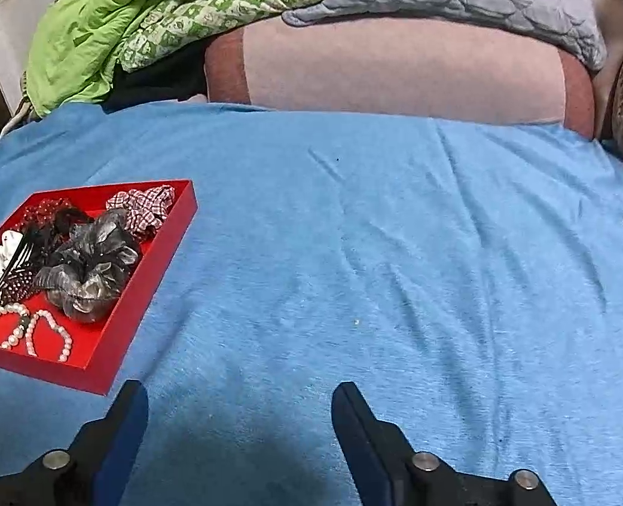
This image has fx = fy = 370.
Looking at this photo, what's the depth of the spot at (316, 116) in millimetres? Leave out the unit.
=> 586
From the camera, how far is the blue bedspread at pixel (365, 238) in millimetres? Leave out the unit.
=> 334
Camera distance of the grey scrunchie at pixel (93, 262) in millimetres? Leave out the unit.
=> 254
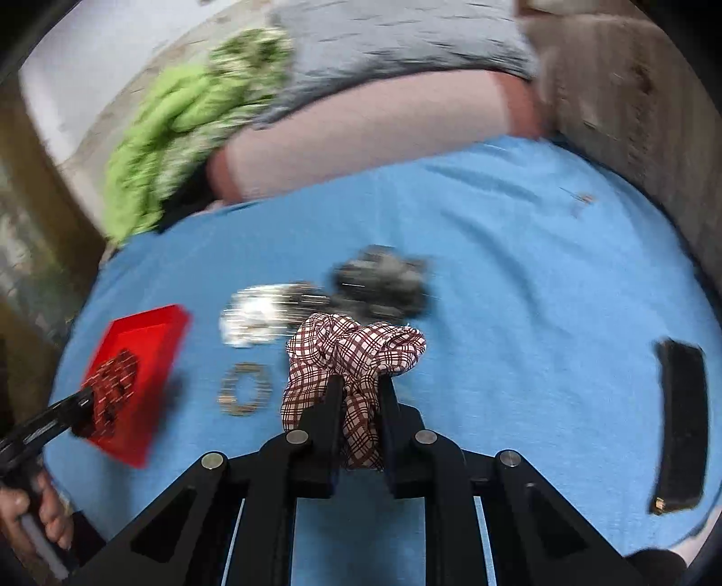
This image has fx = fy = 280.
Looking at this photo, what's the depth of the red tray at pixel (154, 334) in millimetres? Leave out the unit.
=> 358
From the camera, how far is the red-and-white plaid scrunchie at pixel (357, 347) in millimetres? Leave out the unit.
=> 119
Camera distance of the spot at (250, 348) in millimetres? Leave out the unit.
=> 290
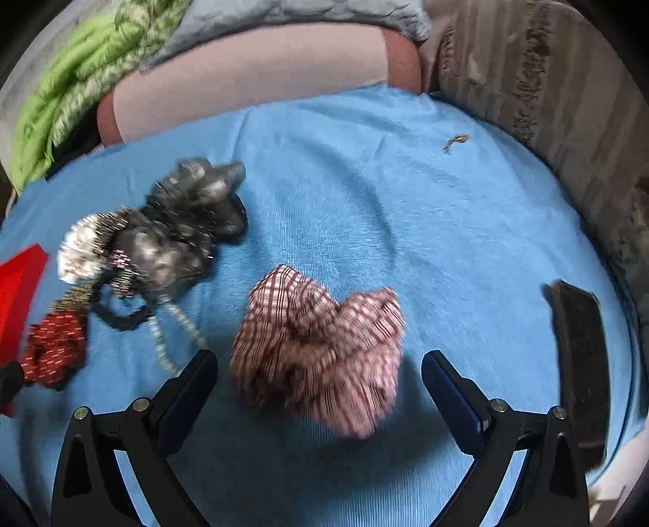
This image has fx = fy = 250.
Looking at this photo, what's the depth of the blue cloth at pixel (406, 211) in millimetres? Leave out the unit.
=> 187
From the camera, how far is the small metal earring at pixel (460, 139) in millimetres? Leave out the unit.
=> 273
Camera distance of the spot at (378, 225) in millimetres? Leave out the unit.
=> 180
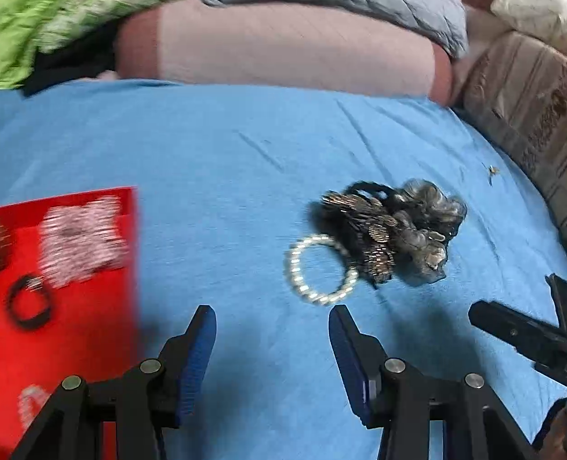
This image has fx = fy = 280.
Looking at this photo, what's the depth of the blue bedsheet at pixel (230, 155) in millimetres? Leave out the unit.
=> 320
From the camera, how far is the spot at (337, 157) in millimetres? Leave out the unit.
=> 353
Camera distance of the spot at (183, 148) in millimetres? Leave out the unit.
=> 316
